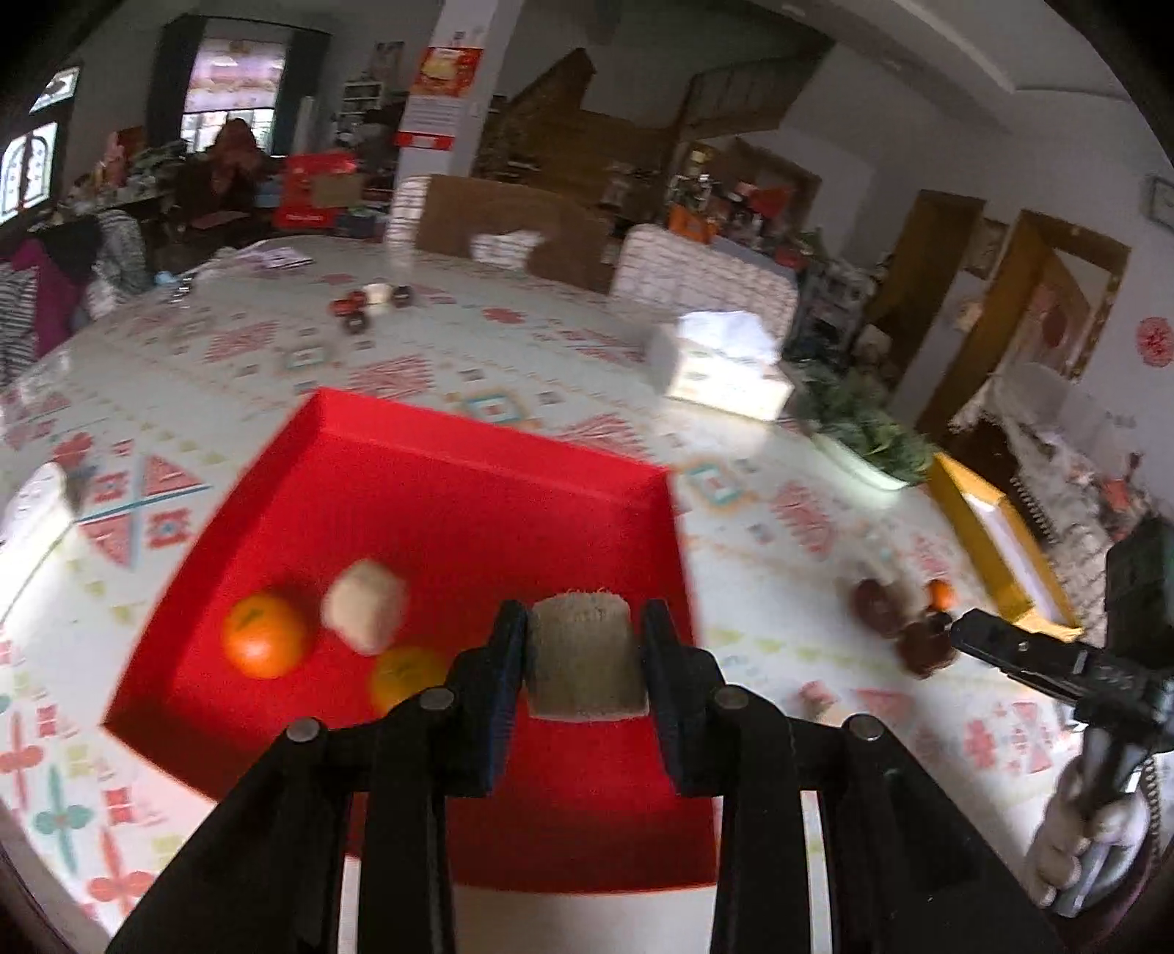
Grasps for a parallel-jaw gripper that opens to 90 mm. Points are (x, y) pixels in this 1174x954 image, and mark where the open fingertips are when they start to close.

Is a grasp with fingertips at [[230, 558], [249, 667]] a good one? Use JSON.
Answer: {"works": false, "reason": "finger_hits_object"}

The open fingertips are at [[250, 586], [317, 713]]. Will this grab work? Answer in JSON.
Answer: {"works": true}

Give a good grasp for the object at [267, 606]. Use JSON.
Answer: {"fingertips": [[236, 591], [308, 720]]}

